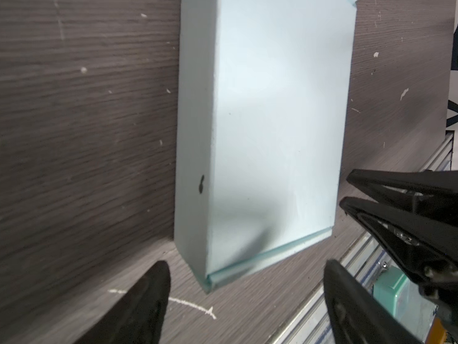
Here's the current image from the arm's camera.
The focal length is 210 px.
What lateral correction lines the TCP up with the pale blue paper box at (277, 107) in mm? 18 right
Along the gripper's axis, how far is the pale blue paper box ahead of the jaws in mm? Number only. 40
wrist camera: gripper needs up or down to point at the pale blue paper box? up
